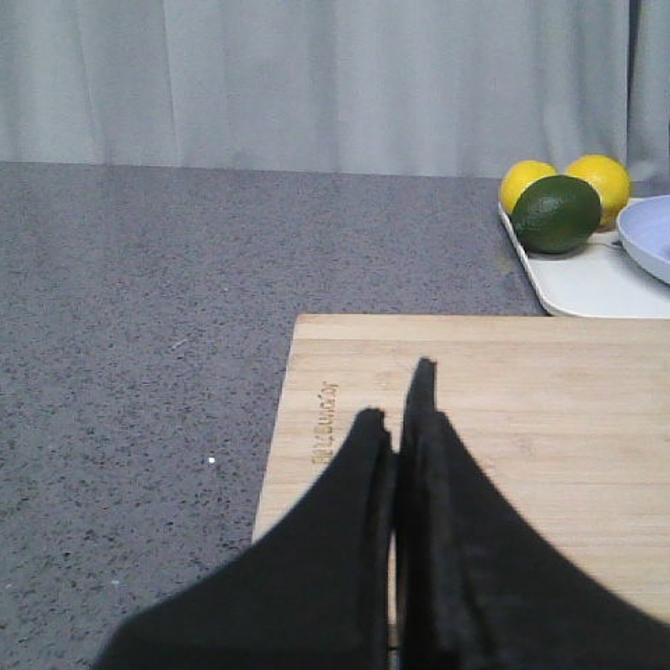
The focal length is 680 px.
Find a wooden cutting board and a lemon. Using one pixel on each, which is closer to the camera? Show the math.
Wooden cutting board: at (610, 426), depth ≈ 36.5 cm
Lemon: at (524, 173), depth ≈ 65.9 cm
Comparison: 36.5 < 65.9
Closer to the camera: wooden cutting board
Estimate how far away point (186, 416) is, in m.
0.39
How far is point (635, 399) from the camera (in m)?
0.39
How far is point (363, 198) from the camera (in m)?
0.73
